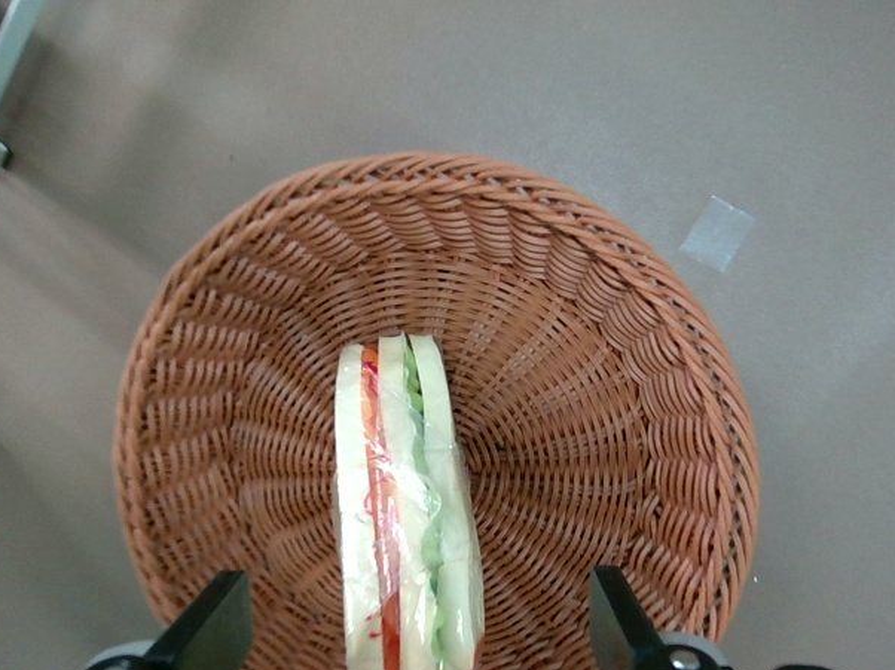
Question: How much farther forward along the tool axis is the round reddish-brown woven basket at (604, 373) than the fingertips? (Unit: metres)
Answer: Approx. 0.124 m.

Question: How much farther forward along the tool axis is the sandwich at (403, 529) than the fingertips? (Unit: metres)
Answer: Approx. 0.053 m.

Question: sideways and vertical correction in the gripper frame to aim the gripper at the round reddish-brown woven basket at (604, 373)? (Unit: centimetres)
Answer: The gripper should go 8.4 cm right and 2.8 cm up.

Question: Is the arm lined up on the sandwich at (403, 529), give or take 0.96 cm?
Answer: Nope.

